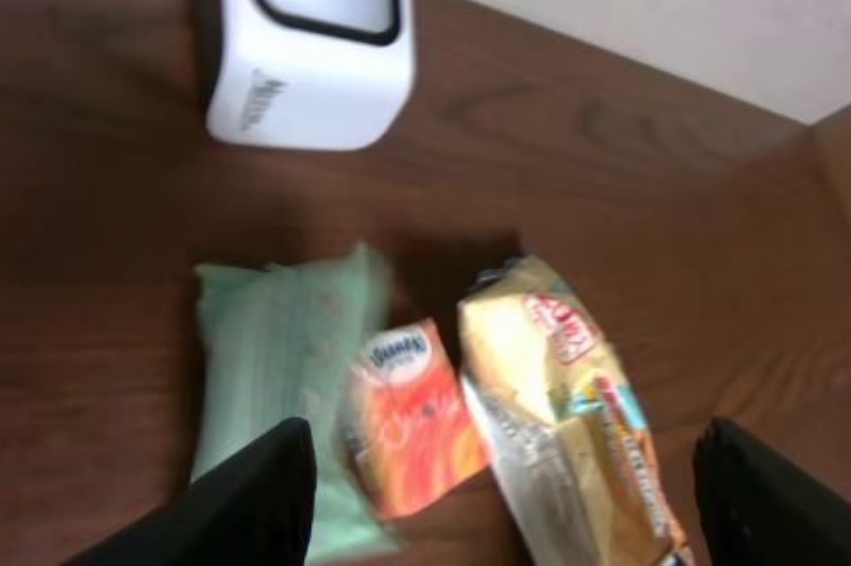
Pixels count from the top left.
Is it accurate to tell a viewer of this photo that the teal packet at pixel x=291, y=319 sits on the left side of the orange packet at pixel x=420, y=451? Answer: Yes.
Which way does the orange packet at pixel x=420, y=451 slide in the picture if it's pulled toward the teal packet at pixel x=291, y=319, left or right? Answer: Left.
